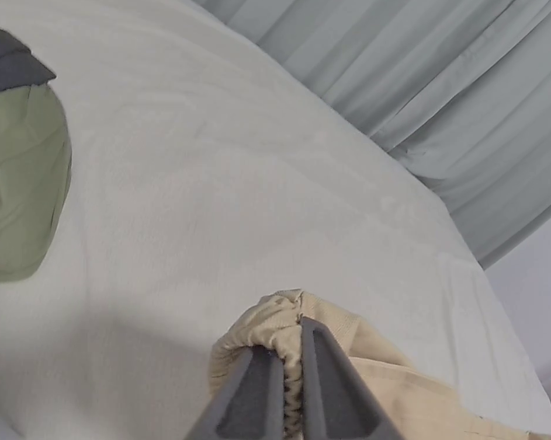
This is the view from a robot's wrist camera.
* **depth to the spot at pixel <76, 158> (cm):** 23.6
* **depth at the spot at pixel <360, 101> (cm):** 116.1
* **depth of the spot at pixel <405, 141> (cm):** 129.3
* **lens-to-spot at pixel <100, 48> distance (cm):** 33.7
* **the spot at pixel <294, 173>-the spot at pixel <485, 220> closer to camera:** spot at pixel <294, 173>
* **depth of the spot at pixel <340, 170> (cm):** 66.7
